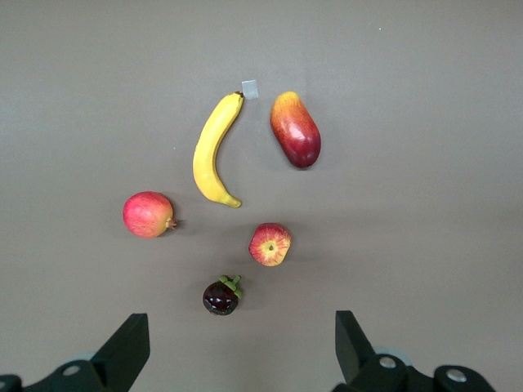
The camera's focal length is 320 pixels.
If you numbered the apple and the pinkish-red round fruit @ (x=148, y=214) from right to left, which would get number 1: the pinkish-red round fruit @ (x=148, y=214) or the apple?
The apple
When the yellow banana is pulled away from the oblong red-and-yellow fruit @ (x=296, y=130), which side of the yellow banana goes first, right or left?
Left
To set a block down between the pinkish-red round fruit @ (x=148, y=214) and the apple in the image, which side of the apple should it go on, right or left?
Left
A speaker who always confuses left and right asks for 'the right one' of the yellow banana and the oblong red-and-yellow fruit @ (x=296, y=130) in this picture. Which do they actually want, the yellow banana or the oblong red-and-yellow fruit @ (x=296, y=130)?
The yellow banana
